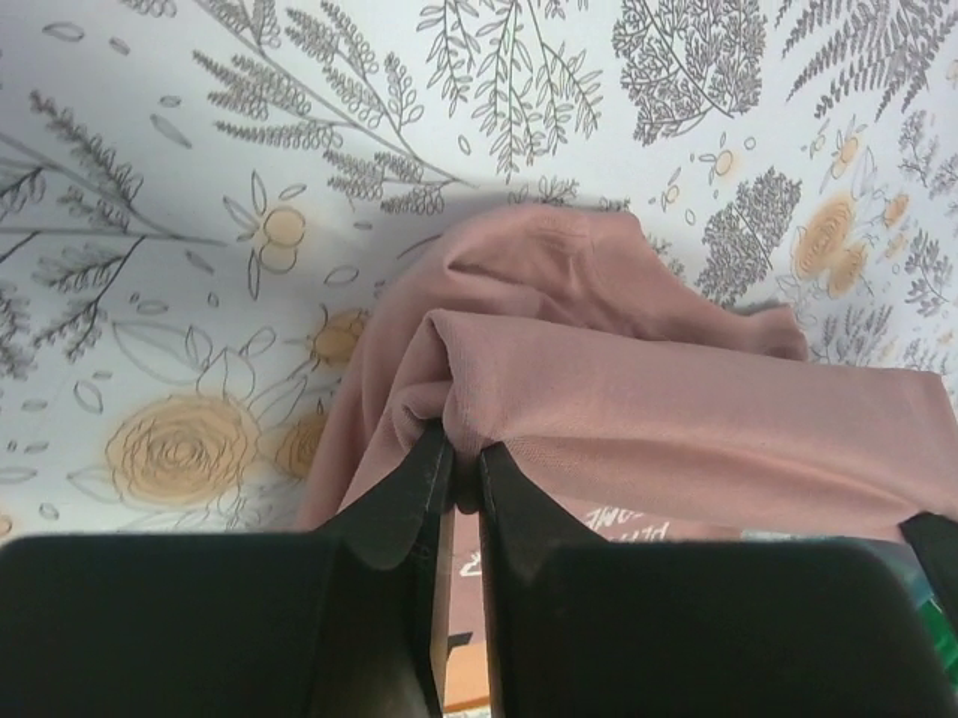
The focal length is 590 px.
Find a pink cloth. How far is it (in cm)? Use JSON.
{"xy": [541, 329], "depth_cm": 16.4}
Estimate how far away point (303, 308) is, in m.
0.164
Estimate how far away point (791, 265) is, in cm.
27.6
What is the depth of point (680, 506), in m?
0.186
